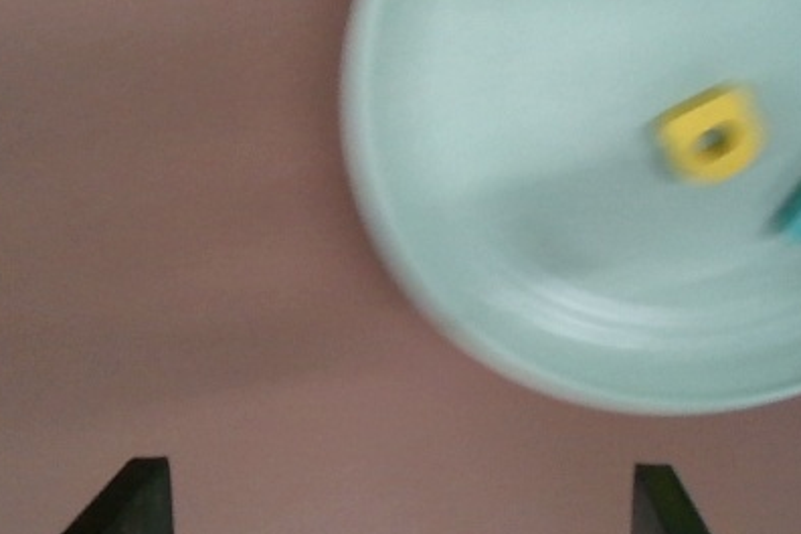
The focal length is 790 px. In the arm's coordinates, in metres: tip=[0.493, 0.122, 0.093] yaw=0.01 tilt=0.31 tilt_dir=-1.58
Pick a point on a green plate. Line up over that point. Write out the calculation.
Green plate: at (476, 112)
Where the gripper would land: (421, 299)
Gap right in the picture ≈ 0.017 m
Gap up in the picture ≈ 0.051 m
Picture right, in the arm's axes = (cos(yaw), sin(yaw)) = (cos(0.01), sin(0.01)) = (1.000, 0.010)
Picture up, in the arm's axes = (-sin(yaw), cos(yaw)) = (-0.010, 1.000)
Move = gap right · picture right + gap up · picture up = 0.017 · (1.000, 0.010) + 0.051 · (-0.010, 1.000) = (0.016, 0.051) m
Target = tip + move = (0.493, 0.122) + (0.016, 0.051) = (0.509, 0.173) m
Distance to move = √(0.016² + 0.051²) = 0.053 m
Lined up before the move (within 0.02 m)? 0.053 ≥ 0.02, so no
